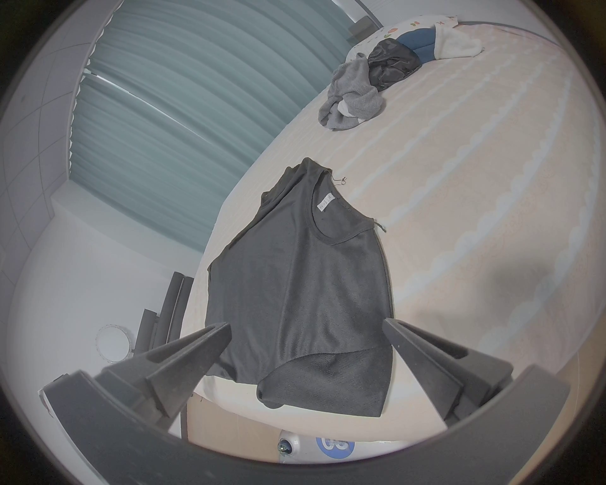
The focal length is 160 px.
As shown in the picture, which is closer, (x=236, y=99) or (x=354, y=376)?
(x=354, y=376)

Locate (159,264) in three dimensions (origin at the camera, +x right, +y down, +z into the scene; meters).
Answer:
(-1.979, 0.298, 1.785)

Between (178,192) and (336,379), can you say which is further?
(178,192)

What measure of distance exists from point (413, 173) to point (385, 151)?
0.076 metres

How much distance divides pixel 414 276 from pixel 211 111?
5.802 ft

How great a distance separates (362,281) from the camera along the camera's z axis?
0.162 m

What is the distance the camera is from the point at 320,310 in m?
0.180

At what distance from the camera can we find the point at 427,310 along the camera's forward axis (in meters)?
0.109

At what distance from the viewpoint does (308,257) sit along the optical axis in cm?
23.8

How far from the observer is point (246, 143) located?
1352 millimetres

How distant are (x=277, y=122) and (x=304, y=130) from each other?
3.045 ft

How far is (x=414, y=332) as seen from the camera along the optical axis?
6.7 centimetres

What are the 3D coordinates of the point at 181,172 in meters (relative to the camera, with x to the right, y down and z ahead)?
(-1.318, -0.766, 1.430)

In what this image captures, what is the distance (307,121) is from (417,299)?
80.4cm

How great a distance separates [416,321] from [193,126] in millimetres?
1890

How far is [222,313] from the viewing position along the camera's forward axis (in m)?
0.376

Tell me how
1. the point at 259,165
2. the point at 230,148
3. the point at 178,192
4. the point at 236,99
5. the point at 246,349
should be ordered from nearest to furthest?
the point at 246,349, the point at 259,165, the point at 236,99, the point at 230,148, the point at 178,192

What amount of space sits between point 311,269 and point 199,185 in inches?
75.92

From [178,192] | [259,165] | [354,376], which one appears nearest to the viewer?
[354,376]

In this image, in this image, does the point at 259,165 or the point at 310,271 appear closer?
the point at 310,271

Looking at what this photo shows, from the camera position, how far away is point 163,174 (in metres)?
1.383

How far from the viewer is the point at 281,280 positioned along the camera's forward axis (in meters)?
0.263

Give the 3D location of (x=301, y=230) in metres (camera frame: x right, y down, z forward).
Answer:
(-0.003, -0.020, 0.274)
